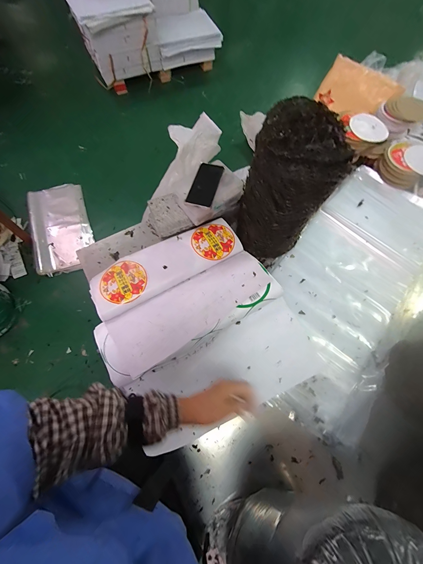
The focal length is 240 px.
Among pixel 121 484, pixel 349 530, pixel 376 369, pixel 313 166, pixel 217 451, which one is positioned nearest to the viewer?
pixel 349 530

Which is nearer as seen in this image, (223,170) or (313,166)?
(313,166)

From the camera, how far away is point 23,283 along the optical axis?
135.4 cm

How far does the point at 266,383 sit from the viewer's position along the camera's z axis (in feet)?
2.098

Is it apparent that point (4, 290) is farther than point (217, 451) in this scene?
Yes

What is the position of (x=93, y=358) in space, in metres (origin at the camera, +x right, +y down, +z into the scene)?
(-0.613, 0.399, 1.263)

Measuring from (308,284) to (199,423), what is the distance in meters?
0.537

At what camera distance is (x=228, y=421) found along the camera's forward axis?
0.610 metres

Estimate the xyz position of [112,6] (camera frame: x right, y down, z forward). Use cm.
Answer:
(-66.2, -183.8, 162.0)

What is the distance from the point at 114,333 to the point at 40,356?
0.880 m

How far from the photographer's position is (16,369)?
120.5 cm

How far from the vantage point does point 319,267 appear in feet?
2.544

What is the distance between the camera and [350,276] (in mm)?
766

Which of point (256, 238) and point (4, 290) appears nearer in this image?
point (256, 238)

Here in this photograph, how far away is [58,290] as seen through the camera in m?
1.354

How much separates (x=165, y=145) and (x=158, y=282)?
1.492 metres

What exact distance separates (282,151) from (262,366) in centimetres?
51.8

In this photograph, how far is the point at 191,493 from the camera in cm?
55.6

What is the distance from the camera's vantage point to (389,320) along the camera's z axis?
0.719 meters

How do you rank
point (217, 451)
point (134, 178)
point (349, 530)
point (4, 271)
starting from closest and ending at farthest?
point (349, 530), point (217, 451), point (4, 271), point (134, 178)

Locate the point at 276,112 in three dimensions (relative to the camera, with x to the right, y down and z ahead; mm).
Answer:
(134, -351, 504)

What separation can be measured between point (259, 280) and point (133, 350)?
15.42 inches

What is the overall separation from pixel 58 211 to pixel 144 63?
4.221ft
